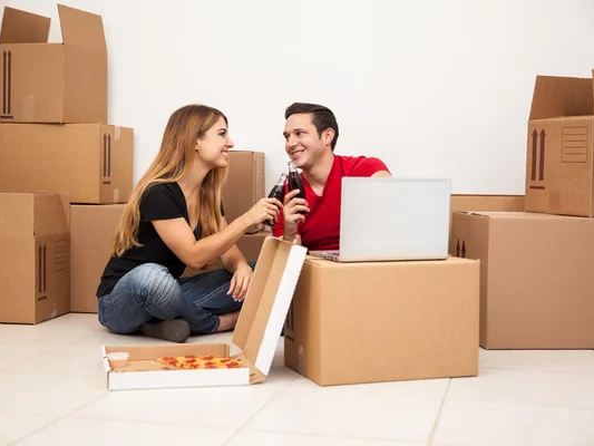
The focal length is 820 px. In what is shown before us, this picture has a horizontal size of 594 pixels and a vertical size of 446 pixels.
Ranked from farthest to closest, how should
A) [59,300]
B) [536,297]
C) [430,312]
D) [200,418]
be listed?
[59,300], [536,297], [430,312], [200,418]

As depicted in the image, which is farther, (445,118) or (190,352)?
(445,118)

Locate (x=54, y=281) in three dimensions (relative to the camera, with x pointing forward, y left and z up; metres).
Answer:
(3.13, 0.92, -0.22)

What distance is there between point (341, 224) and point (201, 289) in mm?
945

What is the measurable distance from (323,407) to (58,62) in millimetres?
1952

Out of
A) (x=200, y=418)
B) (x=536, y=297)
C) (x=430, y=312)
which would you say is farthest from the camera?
(x=536, y=297)

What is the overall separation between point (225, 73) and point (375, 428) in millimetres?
2196

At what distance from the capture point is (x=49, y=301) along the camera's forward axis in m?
3.10

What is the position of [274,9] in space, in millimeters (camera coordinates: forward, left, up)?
(3555, 96, 921)

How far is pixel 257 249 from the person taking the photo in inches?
126

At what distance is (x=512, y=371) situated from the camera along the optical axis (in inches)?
92.2

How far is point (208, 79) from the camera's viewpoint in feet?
11.9

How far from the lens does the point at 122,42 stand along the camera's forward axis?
12.1ft

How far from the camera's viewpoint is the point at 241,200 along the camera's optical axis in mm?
3289

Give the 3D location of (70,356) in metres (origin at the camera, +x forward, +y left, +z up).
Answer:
(2.47, 0.68, -0.40)

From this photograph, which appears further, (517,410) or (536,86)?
(536,86)

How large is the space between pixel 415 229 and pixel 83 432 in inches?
39.4

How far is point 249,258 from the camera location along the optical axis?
126 inches

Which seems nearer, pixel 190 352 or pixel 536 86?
pixel 190 352

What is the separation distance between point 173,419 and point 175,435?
0.11 metres

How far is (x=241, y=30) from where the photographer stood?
141 inches

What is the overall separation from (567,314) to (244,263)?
108cm

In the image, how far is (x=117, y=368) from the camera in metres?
2.17
